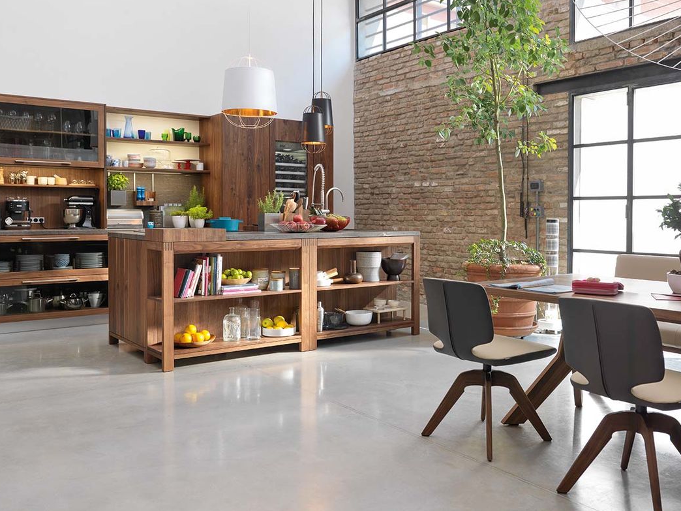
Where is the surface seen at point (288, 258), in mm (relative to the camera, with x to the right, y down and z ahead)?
(-437, 28, 5826)

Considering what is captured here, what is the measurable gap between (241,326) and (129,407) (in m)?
1.53

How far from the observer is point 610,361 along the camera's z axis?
8.14 feet

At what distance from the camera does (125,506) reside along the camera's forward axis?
264 centimetres

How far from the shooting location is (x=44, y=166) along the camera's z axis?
708cm

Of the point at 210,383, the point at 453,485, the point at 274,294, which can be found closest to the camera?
the point at 453,485

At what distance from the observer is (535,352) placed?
321cm

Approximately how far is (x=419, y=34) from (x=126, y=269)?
17.0ft

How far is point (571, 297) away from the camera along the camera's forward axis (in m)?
2.83

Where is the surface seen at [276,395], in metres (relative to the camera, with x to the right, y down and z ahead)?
(-0.39, 0.87, 4.26)

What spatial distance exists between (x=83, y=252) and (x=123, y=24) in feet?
8.76

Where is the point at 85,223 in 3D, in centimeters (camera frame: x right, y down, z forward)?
(-266, -33, 732)

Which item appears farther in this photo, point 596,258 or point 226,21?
point 226,21

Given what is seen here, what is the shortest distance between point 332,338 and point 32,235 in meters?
3.12

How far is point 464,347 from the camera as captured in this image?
3.22 metres

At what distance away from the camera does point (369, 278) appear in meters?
6.06

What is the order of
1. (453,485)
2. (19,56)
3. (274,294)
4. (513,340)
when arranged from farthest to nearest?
(19,56) > (274,294) > (513,340) > (453,485)

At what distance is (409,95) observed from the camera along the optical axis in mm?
8736

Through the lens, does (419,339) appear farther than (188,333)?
Yes

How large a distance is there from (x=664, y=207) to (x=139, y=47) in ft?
21.6

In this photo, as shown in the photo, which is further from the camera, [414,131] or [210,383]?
[414,131]

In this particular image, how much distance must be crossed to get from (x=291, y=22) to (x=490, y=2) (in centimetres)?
413

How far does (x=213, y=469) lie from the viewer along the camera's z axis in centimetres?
302
